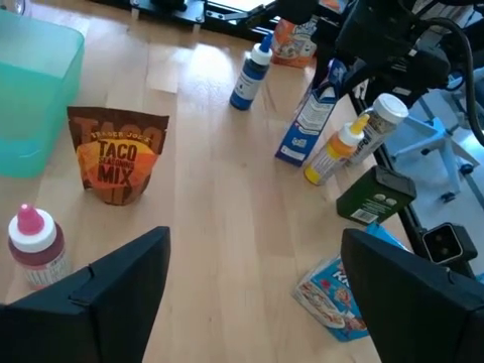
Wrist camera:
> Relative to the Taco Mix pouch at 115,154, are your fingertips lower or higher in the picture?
lower
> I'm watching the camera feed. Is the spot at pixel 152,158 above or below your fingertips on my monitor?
above
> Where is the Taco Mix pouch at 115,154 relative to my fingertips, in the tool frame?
left 11 centimeters / down 2 centimeters / forward 19 centimeters
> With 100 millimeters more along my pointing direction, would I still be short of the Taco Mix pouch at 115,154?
yes
